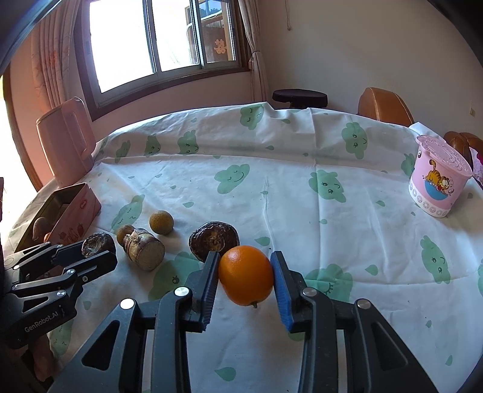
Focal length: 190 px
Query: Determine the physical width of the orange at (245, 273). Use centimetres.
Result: 3.1
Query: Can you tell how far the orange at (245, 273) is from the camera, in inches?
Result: 3.8
